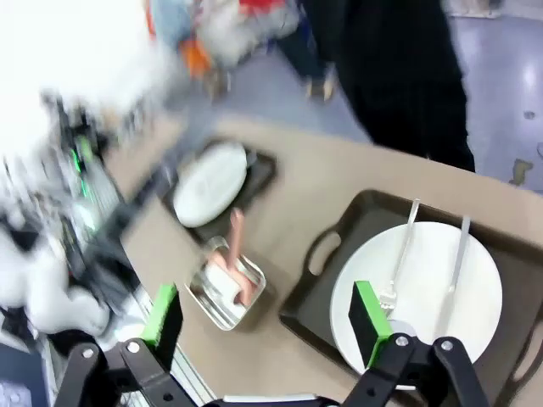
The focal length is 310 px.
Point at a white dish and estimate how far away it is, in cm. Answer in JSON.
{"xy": [214, 181], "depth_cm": 89.4}
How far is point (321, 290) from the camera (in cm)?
50.8
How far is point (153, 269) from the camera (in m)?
0.816
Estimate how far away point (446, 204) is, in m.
0.469
